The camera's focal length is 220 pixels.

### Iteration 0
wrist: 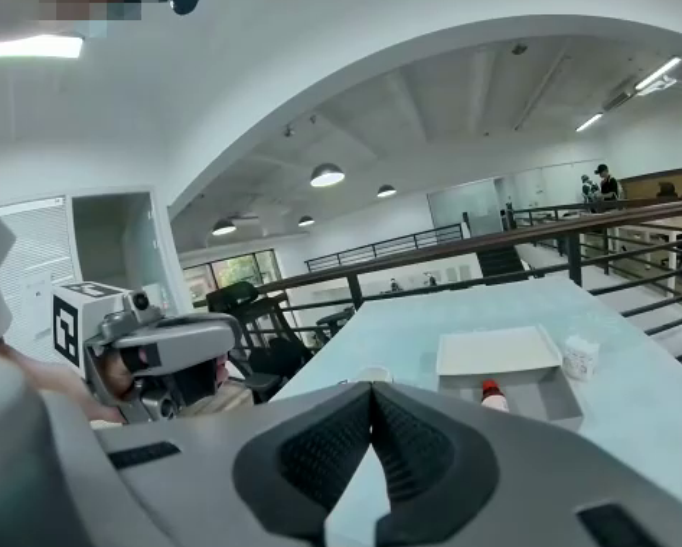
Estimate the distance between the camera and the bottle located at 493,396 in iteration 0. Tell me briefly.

Depth: 30.0 cm.

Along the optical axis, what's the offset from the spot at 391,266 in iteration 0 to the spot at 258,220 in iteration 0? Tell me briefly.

415.0 cm more distance.


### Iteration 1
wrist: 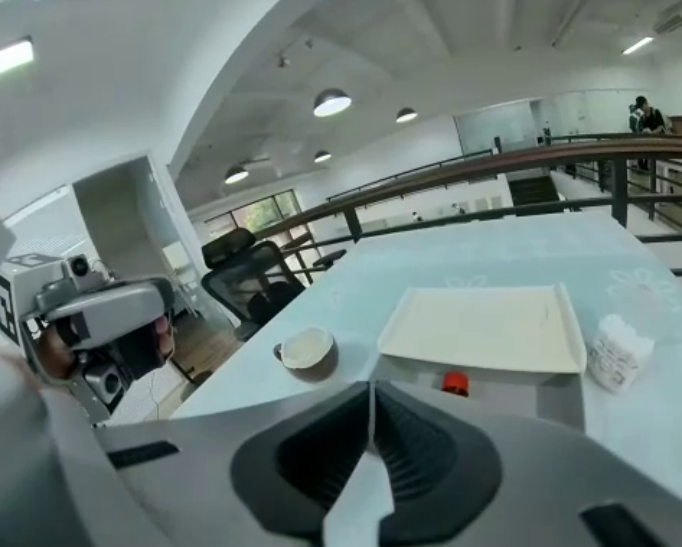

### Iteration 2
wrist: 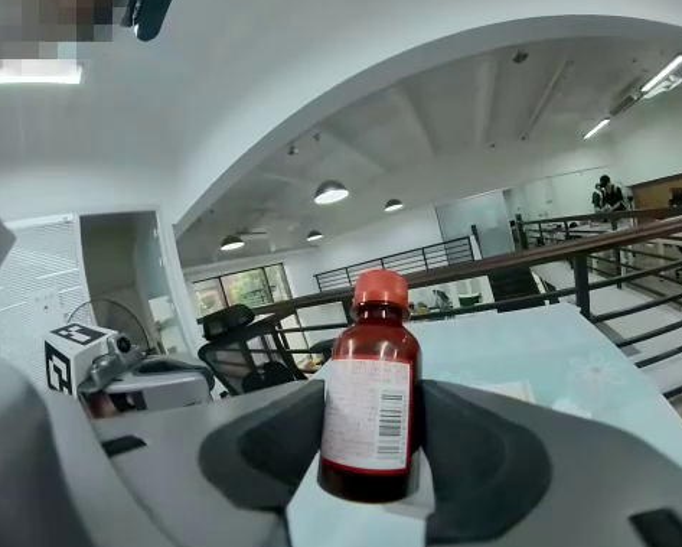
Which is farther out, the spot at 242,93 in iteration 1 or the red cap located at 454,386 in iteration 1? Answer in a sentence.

The farther one is the spot at 242,93 in iteration 1.

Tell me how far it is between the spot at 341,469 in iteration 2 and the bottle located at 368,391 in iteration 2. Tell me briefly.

About 3.9 cm apart.

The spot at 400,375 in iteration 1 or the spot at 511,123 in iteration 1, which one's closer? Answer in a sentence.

The spot at 400,375 in iteration 1 is the nearer one.

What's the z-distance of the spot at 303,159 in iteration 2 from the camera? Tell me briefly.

Around 434.5 cm.

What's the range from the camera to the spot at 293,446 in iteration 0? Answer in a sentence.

I'd estimate 6.3 cm.

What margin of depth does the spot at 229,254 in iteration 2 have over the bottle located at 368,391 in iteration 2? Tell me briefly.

About 536.4 cm further away.

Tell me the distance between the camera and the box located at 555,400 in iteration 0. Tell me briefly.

24.6 cm.

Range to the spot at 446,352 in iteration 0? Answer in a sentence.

It's 44.1 cm away.

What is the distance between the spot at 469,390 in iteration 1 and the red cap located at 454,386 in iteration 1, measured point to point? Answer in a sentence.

It's about 4.6 cm.

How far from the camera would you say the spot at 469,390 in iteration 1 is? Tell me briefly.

Looks like 23.5 cm.

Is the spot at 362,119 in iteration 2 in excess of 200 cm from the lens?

Yes.

